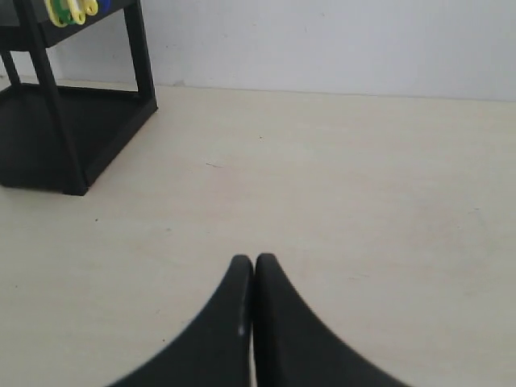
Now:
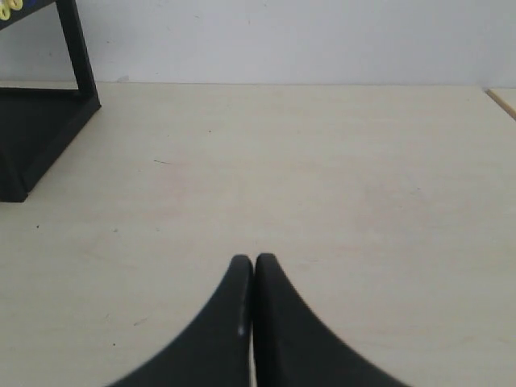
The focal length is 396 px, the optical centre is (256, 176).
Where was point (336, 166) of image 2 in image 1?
[389, 180]
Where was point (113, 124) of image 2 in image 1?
[168, 126]
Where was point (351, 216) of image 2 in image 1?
[403, 232]
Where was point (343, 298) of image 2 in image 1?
[392, 318]
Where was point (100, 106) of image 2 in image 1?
[157, 109]
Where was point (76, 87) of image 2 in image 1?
[136, 89]
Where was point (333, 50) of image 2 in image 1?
[390, 60]
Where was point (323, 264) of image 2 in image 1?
[372, 280]
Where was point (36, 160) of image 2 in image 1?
[98, 156]
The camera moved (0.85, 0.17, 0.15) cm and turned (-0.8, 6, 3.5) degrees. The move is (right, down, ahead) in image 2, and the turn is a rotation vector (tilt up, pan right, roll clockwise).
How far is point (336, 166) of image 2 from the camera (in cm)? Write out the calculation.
Match in image 1: (389, 180)
Lens distortion: small
With the camera's turn undone = (389, 180) rotated by (0.8, -6, -3.5) degrees = (344, 168)
Shift in x = 344 - 336 = 8 px, too small to triangulate
Estimated depth: about 48.0 cm
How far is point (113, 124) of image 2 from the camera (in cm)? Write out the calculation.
Match in image 1: (168, 126)
Lens distortion: small
With the camera's turn undone = (168, 126) rotated by (0.8, -6, -3.5) degrees = (120, 126)
Shift in x = 120 - 113 = 7 px, too small to triangulate
Estimated depth: about 56.3 cm
